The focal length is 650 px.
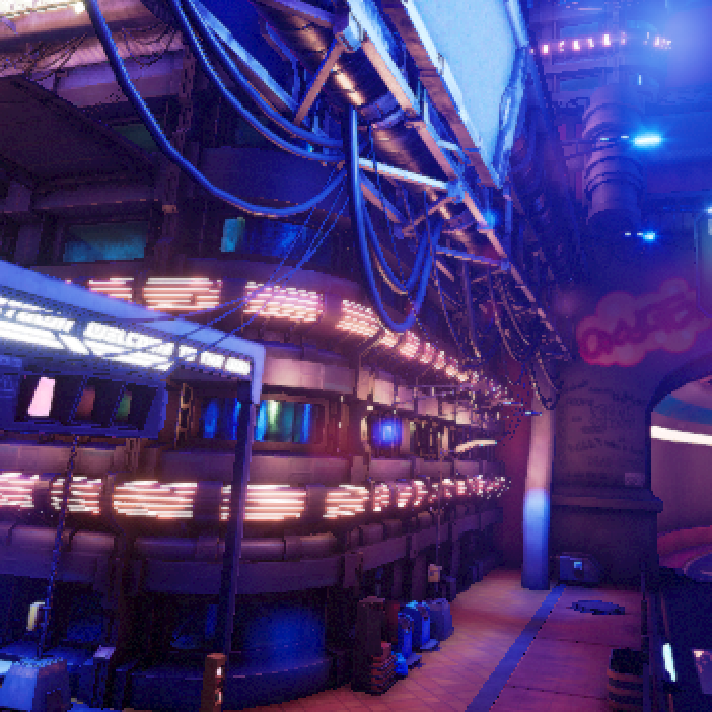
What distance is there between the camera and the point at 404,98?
31.1 ft

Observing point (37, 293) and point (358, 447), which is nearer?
point (37, 293)

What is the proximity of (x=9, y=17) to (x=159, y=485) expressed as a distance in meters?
14.2

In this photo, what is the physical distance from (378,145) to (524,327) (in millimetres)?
14147

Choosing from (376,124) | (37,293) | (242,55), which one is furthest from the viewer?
(376,124)

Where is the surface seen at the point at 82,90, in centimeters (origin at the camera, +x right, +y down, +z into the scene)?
(-766, -765, 1933)

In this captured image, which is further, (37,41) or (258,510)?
(37,41)

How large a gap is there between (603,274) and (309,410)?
73.2 ft

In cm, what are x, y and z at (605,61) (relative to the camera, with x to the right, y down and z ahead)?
(1857, -2188, 4469)

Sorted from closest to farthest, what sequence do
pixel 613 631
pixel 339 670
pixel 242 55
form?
pixel 242 55 < pixel 339 670 < pixel 613 631

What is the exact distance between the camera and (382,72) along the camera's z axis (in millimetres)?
8864

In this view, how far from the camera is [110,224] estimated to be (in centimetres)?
1896

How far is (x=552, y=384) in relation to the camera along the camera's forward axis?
29.1 metres

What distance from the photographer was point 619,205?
95.9ft

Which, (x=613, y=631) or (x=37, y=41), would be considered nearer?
(x=37, y=41)

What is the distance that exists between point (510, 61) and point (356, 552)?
12.4 m

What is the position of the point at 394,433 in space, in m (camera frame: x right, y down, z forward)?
(1.45, 2.57, 22.41)

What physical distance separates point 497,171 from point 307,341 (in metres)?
7.36

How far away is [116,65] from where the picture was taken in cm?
684

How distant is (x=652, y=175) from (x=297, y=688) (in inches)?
1262

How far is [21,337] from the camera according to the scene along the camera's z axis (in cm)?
733

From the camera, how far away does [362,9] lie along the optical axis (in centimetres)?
796

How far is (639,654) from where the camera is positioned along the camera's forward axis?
16594 millimetres
